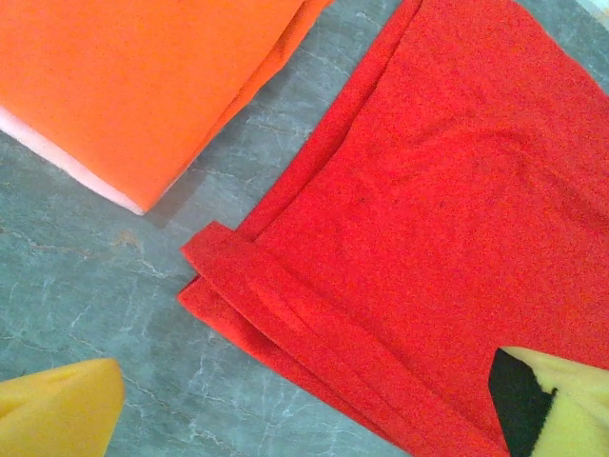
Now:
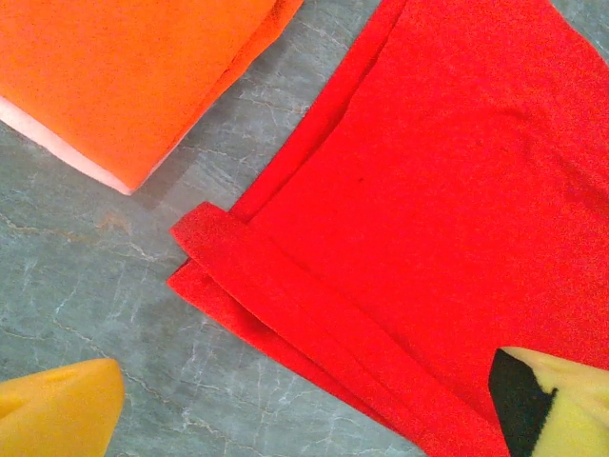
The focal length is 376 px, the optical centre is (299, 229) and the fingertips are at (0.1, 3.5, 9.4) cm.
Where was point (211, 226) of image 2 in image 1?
[218, 244]
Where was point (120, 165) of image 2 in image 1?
[133, 186]
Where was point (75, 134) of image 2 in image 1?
[92, 157]
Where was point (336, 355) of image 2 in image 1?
[337, 369]
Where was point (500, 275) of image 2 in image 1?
[496, 290]
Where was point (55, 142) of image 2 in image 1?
[74, 165]
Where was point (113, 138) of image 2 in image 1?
[128, 162]
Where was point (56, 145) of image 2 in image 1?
[75, 168]
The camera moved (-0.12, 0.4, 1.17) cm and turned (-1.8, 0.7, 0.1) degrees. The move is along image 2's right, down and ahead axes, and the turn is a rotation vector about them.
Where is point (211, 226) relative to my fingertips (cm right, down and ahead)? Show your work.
Same point in image 1: (218, 244)
Lens distortion: small
Corrected for the turn = (218, 244) rotated by (1.8, -0.7, -0.1) degrees = (213, 232)
Shift in y = 232 − 226 = 6 px, too small to triangulate
Estimated depth ≈ 22.5 cm
Right of the camera = (x − centre x) × depth ÷ focal length = (211 − 299) × 22.5 ÷ 376 = -5.3 cm
Down from the camera = (y − centre y) × depth ÷ focal length = (226 − 229) × 22.5 ÷ 376 = -0.2 cm
Offset = (right, down, depth) − fingertips = (-5.3, -0.2, 22.5) − (0.1, 3.5, 9.4) = (-5.4, -3.7, 13.1) cm
If I closed now, would that point be between the fingertips? no
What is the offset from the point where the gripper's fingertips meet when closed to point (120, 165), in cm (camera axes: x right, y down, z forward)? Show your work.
Same point in image 1: (133, 186)
Lens distortion: small
Corrected for the turn = (133, 186) rotated by (1.8, -0.7, -0.1) degrees = (127, 174)
Shift in y = 174 − 165 = 9 px, too small to triangulate
Estimated depth ≈ 18.9 cm
Right of the camera = (x − centre x) × depth ÷ focal length = (120 − 299) × 18.9 ÷ 376 = -9.0 cm
Down from the camera = (y − centre y) × depth ÷ focal length = (165 − 229) × 18.9 ÷ 376 = -3.2 cm
Offset = (right, down, depth) − fingertips = (-9.0, -3.2, 18.9) − (0.1, 3.5, 9.4) = (-9.1, -6.7, 9.5) cm
If I closed now, would that point be between the fingertips? no
